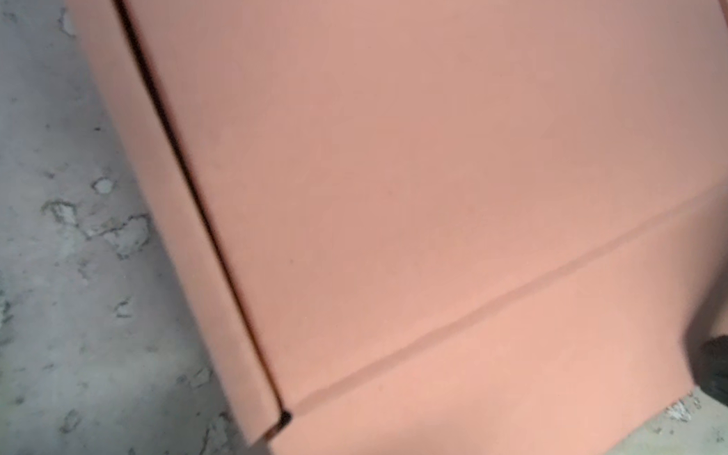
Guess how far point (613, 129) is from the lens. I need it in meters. approximately 0.105 m
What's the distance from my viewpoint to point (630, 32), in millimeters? approximately 110 mm
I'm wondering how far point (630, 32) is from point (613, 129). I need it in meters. approximately 0.024 m
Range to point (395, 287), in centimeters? approximately 8.4 cm
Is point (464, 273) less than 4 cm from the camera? no
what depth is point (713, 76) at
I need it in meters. approximately 0.118 m
